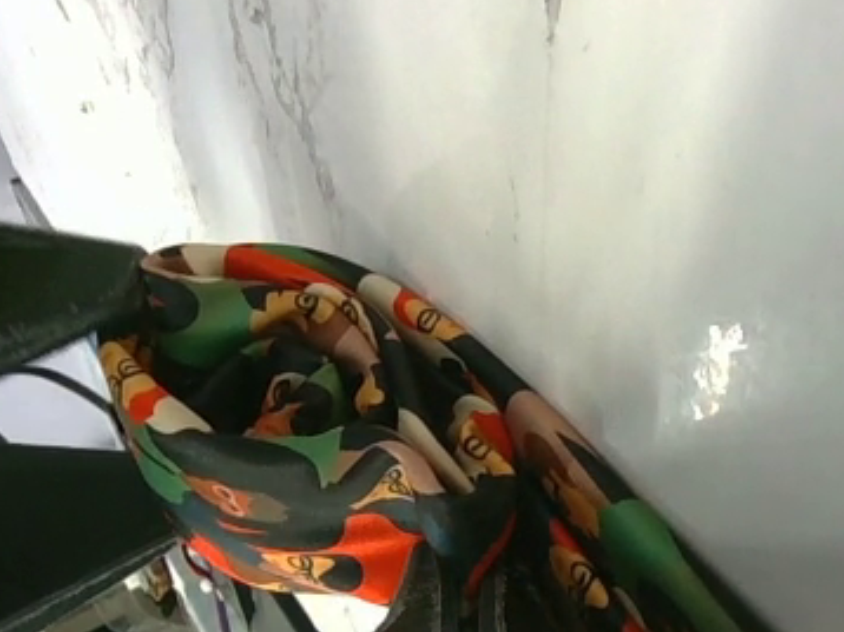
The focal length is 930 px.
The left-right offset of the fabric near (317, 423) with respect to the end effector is 1 in to the left.
